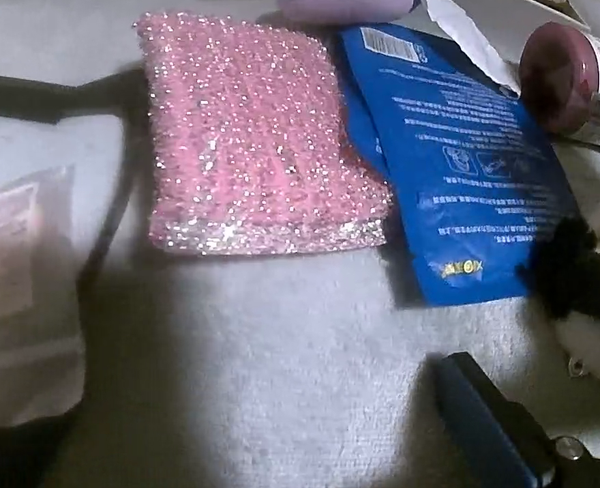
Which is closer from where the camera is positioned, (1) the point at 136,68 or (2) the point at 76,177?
(2) the point at 76,177

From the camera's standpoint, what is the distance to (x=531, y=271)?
12.2cm

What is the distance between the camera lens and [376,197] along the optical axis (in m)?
0.117

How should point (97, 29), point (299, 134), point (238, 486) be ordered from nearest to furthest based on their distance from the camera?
point (238, 486) < point (299, 134) < point (97, 29)

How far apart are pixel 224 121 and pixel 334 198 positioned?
0.035 meters

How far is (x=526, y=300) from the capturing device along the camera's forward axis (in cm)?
12.2

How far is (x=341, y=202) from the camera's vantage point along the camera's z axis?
0.112 m

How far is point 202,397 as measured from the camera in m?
0.095

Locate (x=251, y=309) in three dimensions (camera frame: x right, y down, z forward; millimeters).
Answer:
(-13, 17, 109)

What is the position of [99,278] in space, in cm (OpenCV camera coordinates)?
(-5.6, 1.0, 10.8)

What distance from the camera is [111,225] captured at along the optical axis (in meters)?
0.117

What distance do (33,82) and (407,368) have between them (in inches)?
6.45

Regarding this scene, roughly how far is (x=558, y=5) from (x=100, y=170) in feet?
0.918

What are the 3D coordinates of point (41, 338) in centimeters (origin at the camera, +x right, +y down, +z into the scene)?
(-5.7, 2.2, 8.0)

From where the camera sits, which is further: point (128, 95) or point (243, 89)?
point (128, 95)

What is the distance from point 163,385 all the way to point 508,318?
0.333 ft

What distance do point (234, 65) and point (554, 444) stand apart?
131 mm

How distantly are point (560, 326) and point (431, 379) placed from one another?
2.03 inches

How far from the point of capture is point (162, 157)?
96 millimetres

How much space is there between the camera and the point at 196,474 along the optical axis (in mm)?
84

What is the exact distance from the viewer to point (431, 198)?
12.1 centimetres

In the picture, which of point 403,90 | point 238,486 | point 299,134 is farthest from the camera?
point 403,90

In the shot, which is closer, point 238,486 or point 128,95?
point 238,486
